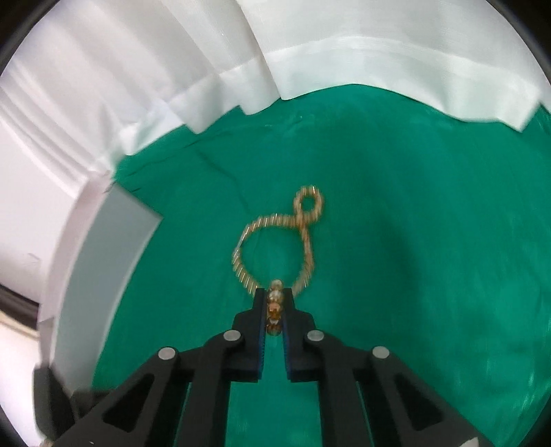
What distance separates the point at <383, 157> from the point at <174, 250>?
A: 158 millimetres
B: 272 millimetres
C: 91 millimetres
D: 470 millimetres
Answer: B: 272 millimetres
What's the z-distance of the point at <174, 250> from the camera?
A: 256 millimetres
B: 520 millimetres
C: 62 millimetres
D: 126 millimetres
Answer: A: 256 millimetres
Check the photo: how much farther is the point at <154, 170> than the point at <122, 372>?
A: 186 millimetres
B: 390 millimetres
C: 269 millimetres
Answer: A: 186 millimetres
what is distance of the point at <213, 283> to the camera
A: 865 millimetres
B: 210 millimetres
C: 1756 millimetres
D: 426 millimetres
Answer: B: 210 millimetres
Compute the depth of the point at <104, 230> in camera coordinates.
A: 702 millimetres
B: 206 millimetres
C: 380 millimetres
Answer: B: 206 millimetres
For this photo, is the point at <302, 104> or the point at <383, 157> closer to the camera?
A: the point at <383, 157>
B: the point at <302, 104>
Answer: A: the point at <383, 157>
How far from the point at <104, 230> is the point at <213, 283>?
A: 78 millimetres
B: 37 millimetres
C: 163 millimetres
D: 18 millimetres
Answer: C: 163 millimetres
